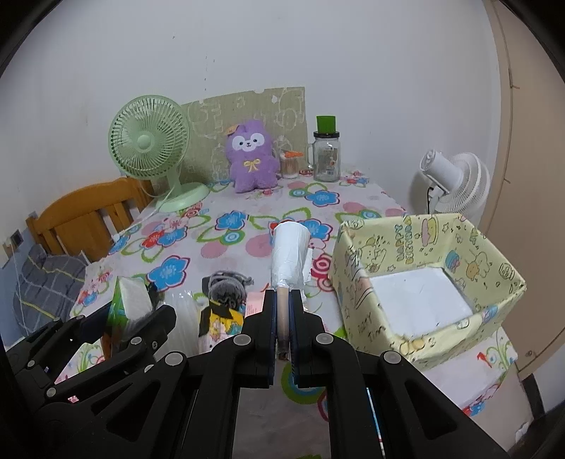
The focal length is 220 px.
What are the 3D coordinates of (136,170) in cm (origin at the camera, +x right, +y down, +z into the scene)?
(-35.4, -17.7, 42.8)

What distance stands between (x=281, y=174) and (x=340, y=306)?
0.50m

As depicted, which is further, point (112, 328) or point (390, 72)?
point (390, 72)

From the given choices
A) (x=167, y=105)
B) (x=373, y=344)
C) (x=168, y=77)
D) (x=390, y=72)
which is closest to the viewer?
(x=373, y=344)

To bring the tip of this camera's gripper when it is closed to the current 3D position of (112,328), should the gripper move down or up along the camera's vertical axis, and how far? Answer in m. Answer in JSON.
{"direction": "down", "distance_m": 0.024}

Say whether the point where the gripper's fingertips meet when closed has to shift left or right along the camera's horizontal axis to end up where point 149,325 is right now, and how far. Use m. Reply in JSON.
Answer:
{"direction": "left", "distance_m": 0.081}

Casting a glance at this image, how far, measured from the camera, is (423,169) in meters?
0.61

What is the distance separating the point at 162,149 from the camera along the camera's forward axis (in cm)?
42.2

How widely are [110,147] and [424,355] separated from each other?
0.66 metres

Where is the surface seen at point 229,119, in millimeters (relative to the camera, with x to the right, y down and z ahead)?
(-162, -382, 589)

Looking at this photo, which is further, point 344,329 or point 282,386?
point 344,329

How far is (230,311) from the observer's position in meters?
0.23

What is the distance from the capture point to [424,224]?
0.764ft

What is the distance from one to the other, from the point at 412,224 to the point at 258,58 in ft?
2.07

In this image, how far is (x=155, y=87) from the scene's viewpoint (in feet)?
1.57

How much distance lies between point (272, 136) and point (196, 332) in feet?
2.00

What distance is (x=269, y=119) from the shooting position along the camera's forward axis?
0.60 m

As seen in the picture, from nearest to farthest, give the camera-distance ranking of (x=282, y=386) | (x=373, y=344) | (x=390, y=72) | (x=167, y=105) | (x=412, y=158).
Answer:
(x=373, y=344) → (x=282, y=386) → (x=167, y=105) → (x=390, y=72) → (x=412, y=158)

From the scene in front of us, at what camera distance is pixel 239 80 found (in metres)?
0.52

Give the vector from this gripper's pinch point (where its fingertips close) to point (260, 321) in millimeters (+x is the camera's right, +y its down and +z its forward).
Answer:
(-10, -2, -40)

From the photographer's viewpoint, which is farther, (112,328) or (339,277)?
(339,277)

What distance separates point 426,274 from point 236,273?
0.28m

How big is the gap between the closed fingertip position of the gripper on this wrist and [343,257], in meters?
0.11

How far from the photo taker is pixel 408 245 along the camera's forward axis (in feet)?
0.81

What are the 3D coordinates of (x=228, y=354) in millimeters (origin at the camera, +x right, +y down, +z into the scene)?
(-18, 39, 67)

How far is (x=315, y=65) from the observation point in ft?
1.66
